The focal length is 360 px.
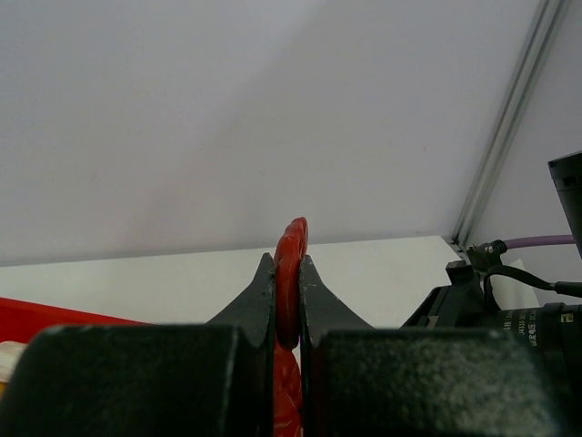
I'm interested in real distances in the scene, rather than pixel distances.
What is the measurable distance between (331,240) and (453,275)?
602mm

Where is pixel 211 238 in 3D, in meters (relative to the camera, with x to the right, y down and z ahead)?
(-0.174, 0.037, 0.746)

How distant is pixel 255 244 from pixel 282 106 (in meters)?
0.302

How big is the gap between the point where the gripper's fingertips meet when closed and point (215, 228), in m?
0.606

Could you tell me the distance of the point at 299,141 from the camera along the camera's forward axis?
0.669 metres

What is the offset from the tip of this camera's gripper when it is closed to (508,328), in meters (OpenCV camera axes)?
(0.105, 0.034, 0.020)

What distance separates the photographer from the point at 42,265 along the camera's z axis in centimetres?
67.5

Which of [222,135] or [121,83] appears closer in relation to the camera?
[121,83]

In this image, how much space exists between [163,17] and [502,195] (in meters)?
0.732

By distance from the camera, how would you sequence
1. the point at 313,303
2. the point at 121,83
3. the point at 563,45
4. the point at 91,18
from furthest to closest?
the point at 563,45, the point at 121,83, the point at 91,18, the point at 313,303

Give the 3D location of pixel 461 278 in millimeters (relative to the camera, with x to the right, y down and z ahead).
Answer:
(102, 35, 216)

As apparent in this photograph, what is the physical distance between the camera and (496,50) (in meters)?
0.654

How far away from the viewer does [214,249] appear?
0.763 metres

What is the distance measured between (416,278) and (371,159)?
26.1 centimetres

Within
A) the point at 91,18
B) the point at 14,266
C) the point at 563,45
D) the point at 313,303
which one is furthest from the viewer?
the point at 14,266

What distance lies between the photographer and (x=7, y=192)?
0.606m

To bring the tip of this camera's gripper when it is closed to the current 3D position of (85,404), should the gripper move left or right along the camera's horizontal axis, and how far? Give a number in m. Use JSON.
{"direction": "left", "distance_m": 0.016}

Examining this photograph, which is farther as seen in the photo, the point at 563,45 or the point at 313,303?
the point at 563,45

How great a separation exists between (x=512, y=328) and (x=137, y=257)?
690mm

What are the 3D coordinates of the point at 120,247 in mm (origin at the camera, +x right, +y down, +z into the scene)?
(-349, 52, 709)

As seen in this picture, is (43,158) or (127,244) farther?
(127,244)

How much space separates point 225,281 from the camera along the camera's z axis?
0.677 m

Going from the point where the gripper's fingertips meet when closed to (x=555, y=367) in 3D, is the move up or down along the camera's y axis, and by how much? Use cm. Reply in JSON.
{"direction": "down", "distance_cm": 4.4}

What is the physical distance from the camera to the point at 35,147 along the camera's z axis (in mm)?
575

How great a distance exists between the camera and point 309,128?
65.9cm

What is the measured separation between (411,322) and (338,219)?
1.906 feet

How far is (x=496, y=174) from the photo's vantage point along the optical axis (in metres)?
0.778
